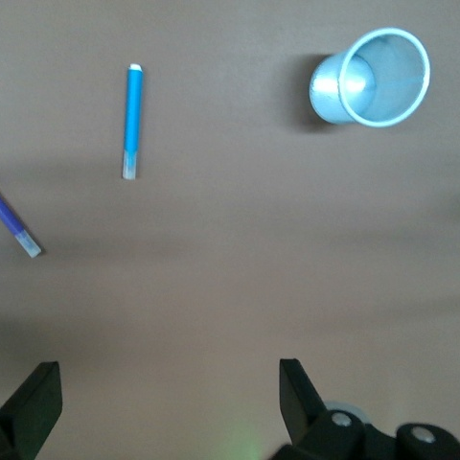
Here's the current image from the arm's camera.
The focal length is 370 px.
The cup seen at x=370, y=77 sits 17.0 inches from the gripper's fingertips.
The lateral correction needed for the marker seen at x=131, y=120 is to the left.
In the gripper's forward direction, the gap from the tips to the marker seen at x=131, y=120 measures 11.6 inches.
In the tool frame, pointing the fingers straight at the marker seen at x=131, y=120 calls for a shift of 2.4 inches to the left and 6.2 inches up.
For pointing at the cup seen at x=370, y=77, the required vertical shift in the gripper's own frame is up.
